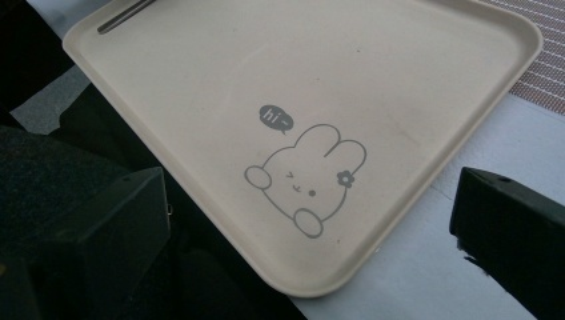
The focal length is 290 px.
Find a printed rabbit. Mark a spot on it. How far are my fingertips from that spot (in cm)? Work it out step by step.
Where the fingertips would meet: pixel (304, 176), depth ≈ 11.2 cm
Printed rabbit: pixel (309, 178), depth ≈ 19.5 cm
Forward = object depth − fingertip depth = 19.5 − 11.2 = 8.3 cm
Right of the fingertips ≈ 1.0 cm
Down from the fingertips ≈ 0.6 cm
Distance = √(forward² + right² + down²) = √(8.3² + 1.0² + 0.6²) = 8.4 cm
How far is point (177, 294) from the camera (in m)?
0.179
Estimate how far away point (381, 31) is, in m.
0.251
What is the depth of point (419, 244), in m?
0.165
